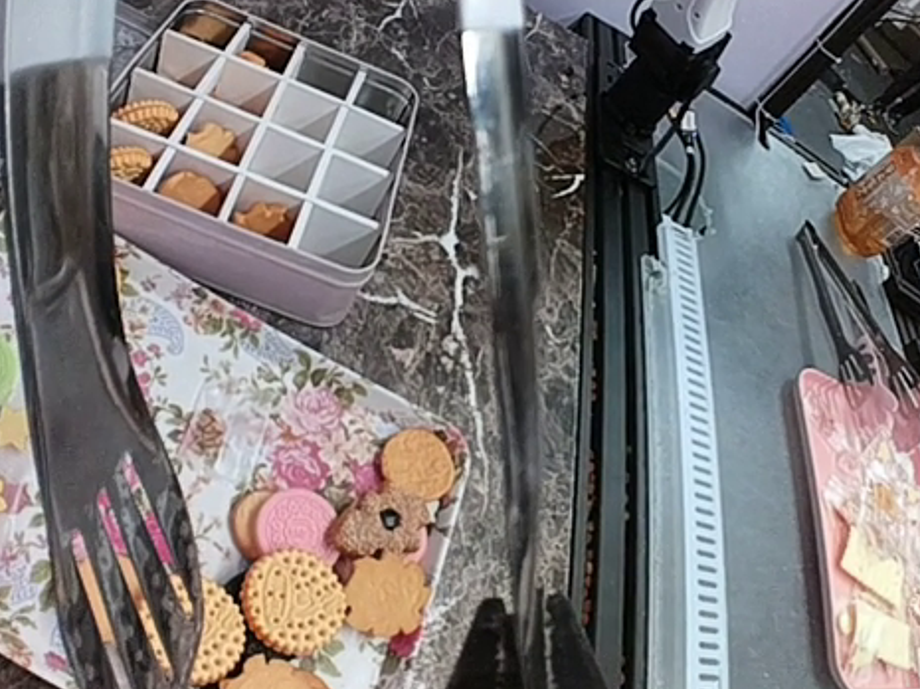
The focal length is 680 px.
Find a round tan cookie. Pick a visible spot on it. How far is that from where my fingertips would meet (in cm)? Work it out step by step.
Where the fingertips would meet: pixel (525, 622), depth ≈ 9.2 cm
Round tan cookie: pixel (418, 466), depth ≈ 35.3 cm
Ahead = object depth - fingertip depth = 35.3 - 9.2 = 26.1 cm
Right of the fingertips ≈ -5.1 cm
Down from the fingertips ≈ 5.5 cm
Distance = √(ahead² + right² + down²) = √(26.1² + (-5.1)² + 5.5²) = 27.2 cm
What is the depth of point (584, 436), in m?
0.44
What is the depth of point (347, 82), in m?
0.46
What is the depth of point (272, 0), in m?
0.54
